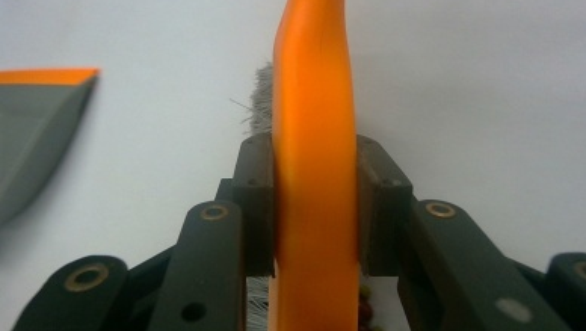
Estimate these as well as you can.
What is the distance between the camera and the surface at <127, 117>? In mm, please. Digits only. 206
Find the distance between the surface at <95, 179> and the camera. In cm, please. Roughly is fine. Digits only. 21
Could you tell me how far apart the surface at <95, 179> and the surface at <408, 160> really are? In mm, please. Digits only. 189
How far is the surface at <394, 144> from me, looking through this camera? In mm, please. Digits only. 133
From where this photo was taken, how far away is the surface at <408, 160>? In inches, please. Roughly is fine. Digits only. 5
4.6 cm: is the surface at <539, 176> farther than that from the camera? yes
